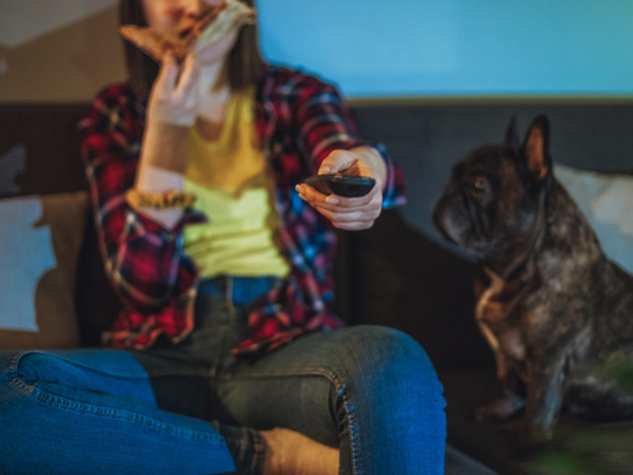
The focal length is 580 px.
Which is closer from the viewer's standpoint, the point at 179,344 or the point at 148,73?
the point at 179,344

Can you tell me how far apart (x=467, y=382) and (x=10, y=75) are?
1.45m

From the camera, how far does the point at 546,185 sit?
3.55ft

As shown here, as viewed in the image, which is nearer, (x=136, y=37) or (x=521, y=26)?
(x=136, y=37)

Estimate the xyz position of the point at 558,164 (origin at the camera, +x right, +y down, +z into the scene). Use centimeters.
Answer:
(64, -19, 154)

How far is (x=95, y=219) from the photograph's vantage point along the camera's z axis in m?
1.39

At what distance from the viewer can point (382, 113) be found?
1511mm

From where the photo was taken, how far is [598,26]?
5.92 ft

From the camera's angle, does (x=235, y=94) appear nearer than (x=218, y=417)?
No

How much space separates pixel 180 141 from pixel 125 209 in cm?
20

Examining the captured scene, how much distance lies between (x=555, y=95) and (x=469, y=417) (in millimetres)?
1116

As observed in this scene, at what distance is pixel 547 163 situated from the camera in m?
1.06

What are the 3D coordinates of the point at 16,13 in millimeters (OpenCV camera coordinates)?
(-812, -605, 1584)

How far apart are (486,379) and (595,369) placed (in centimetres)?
35

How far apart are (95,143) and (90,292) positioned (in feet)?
1.16

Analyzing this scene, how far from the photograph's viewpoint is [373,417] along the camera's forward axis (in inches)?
33.3

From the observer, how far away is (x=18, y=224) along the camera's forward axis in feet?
4.19

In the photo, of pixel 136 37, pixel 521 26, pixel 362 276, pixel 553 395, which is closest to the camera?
pixel 553 395

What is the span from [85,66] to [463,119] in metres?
1.05

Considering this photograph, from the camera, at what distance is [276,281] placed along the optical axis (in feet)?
4.12

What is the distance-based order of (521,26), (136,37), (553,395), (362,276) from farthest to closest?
(521,26) → (362,276) → (136,37) → (553,395)

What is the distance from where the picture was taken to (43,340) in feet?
4.06

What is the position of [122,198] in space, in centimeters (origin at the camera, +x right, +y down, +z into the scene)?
(-43, -9, 130)
